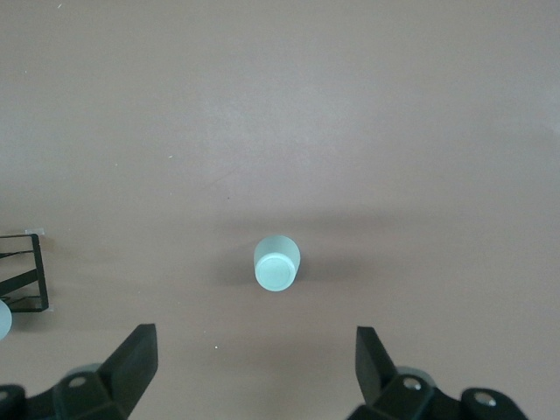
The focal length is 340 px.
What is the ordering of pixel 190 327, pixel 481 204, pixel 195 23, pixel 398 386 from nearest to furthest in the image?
pixel 398 386
pixel 195 23
pixel 481 204
pixel 190 327

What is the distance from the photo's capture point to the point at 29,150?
21.02 inches

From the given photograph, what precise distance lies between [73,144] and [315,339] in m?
0.506

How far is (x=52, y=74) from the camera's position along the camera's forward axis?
1.696ft

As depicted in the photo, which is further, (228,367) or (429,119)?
(228,367)

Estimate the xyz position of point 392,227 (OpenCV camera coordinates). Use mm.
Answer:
(177, 25, 544)

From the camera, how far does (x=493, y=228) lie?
0.541 meters

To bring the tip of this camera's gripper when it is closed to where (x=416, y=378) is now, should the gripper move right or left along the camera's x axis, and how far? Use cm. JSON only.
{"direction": "right", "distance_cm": 5.3}

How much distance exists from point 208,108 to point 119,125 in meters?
0.143

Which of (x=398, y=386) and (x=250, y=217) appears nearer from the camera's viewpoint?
(x=398, y=386)

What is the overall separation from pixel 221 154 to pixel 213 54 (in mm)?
150

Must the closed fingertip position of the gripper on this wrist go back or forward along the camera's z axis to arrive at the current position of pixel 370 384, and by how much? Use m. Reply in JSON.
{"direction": "back", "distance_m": 0.040}

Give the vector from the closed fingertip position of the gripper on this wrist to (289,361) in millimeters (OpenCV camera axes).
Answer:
(23, 199, 416)

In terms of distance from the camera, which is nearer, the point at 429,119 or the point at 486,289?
the point at 429,119

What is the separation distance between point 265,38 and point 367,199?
0.952 feet

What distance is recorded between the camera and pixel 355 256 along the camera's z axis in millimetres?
552

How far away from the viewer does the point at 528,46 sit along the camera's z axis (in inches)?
19.76

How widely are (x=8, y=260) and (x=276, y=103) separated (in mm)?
511

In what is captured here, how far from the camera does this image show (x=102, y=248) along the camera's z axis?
0.555m

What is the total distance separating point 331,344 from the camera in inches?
22.61

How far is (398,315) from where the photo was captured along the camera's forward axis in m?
0.565

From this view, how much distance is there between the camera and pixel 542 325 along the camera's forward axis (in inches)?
22.14

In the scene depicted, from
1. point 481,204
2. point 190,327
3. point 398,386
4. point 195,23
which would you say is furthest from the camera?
point 190,327

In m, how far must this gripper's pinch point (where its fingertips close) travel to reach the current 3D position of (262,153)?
0.396

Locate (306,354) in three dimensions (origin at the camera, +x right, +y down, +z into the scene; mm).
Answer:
(42, 246, 577)

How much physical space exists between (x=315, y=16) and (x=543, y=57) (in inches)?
13.70

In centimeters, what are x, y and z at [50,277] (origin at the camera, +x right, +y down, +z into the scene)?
(-39.0, 11.2, 56.3)
